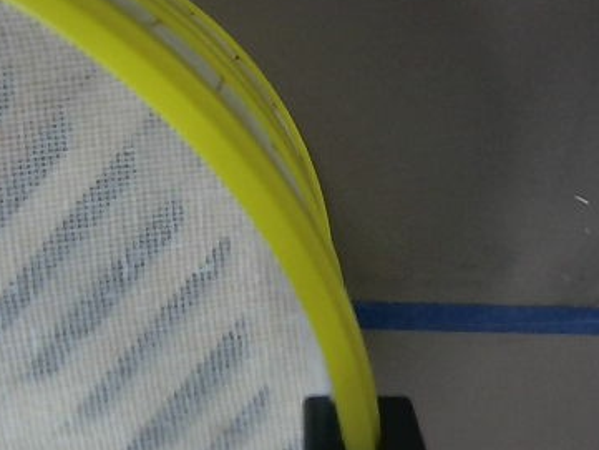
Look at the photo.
Measured in 3D, the distance from point (100,357) to point (508,246) is 14.2 cm.
In the depth comparison of point (100,357) and point (508,246), the closer one is point (100,357).
The depth of point (67,331) is 16.9 cm.
Relative to the camera, point (29,136) sits at a depth of 15.5 cm.
The 3D distance between point (452,341) and point (67,331) comes to 14.0 cm.
